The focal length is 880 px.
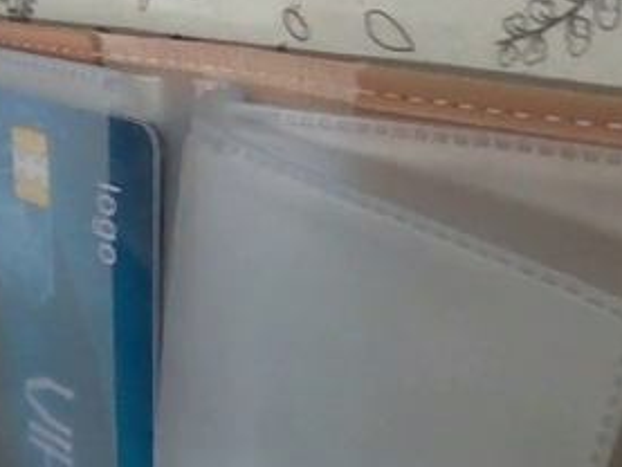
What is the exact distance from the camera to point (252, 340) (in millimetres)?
108

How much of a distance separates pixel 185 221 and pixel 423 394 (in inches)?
1.51

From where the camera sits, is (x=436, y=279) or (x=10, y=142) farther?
(x=10, y=142)

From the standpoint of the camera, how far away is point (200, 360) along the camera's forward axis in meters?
0.114

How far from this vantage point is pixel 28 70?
126mm

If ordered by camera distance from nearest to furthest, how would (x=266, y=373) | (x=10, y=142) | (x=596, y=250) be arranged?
(x=596, y=250), (x=266, y=373), (x=10, y=142)

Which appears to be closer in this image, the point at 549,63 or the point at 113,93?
the point at 549,63

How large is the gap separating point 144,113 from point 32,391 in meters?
0.053

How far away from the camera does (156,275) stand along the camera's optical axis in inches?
4.69

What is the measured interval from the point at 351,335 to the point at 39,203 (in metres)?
0.055

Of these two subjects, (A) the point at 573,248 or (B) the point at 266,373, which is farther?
(B) the point at 266,373

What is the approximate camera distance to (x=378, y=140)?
0.096 m

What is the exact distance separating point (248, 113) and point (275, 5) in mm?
14

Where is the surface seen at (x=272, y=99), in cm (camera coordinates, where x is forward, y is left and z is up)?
(10.5, 0.4, 1.6)

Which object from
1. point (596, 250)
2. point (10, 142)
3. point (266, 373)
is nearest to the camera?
point (596, 250)

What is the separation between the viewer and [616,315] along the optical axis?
0.083 metres

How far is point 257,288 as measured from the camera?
0.106 metres

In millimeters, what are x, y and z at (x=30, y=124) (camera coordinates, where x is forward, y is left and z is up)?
(127, 40, 15)

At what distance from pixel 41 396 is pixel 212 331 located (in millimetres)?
42

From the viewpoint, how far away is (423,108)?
9.3 cm

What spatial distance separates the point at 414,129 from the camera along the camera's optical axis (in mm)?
93

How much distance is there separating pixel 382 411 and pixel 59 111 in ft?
0.202

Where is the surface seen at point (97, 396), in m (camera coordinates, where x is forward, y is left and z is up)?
(0.128, 0.031, -0.024)
